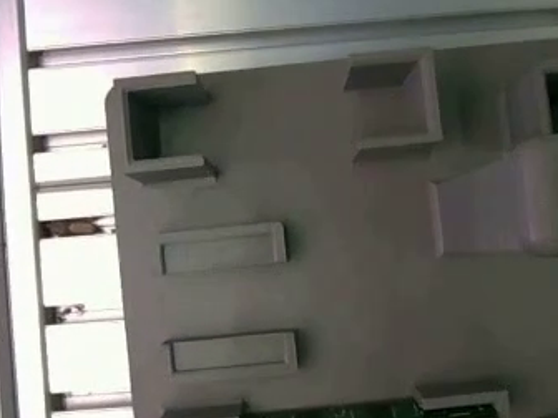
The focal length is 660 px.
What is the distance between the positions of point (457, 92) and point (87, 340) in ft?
0.664

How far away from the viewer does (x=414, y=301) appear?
29.1 centimetres

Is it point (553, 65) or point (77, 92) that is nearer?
point (553, 65)

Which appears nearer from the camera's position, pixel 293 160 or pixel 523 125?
pixel 523 125

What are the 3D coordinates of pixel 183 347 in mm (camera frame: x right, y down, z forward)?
(-41, 60, 283)

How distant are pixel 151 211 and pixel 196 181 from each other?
24mm

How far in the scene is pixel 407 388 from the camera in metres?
0.289

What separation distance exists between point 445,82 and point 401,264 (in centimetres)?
8.4

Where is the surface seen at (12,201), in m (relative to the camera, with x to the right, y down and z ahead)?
(-0.123, -0.003, 0.305)

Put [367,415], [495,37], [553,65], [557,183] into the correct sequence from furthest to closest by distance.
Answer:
[495,37], [367,415], [553,65], [557,183]

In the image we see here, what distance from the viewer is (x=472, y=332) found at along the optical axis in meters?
0.290

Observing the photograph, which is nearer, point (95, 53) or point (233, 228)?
point (233, 228)

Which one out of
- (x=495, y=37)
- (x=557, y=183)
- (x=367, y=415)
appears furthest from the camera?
(x=495, y=37)

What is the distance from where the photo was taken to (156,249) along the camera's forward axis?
0.284 meters

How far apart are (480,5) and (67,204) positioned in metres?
0.212

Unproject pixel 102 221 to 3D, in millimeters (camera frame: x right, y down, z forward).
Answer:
(-82, 6, 304)

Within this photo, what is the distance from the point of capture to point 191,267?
0.286 meters

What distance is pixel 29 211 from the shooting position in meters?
0.304

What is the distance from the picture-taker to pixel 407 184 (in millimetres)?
293

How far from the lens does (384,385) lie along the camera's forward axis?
0.289m

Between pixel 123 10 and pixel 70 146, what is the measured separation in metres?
0.068

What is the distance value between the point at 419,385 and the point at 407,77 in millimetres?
135

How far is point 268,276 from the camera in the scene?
0.959ft
